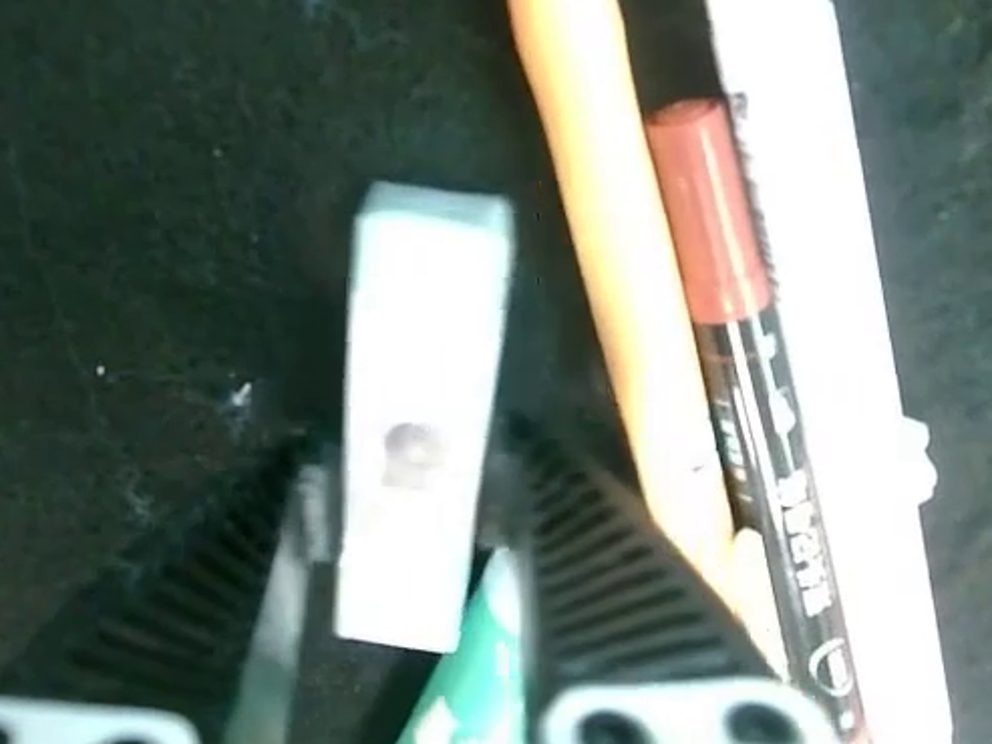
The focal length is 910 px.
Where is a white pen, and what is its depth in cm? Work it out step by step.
Location: (777, 43)
Opposite edges: (785, 340), (883, 318)
Size in the image = sqrt((883 - 785)^2 + (340 - 318)^2) = 100 px
Real size ≈ 1.3 cm
Depth = focal length * real size / size in the image = 910 * 1.3 / 100 = 11.8 cm
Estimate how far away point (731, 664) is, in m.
0.083
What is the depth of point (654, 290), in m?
0.121
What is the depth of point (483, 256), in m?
0.113
